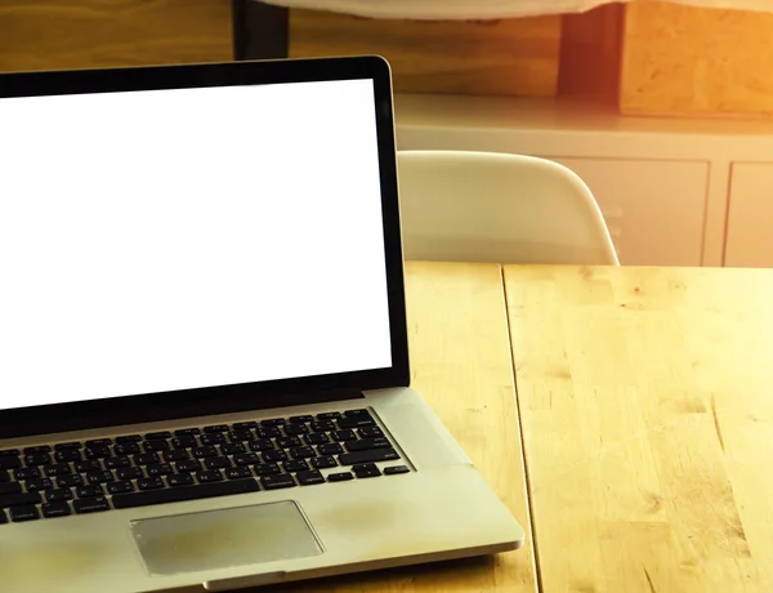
Has the keyboard key located at (184, 493) got more than 2 metres of space between it and the camera?
A) No
B) Yes
Answer: A
Has the trackpad got more than 0.6 metres of space between it and the camera?
A) No
B) Yes
Answer: B
Has the spot at (640, 417) got more than 3 metres of space between it and the camera?
A) Yes
B) No
Answer: B
Has the spot at (68, 205) got more than 2.6 metres of space between it and the camera?
A) No
B) Yes
Answer: A
Has the spot at (264, 117) got more than 0.78 metres of space between it and the camera?
A) Yes
B) No
Answer: A
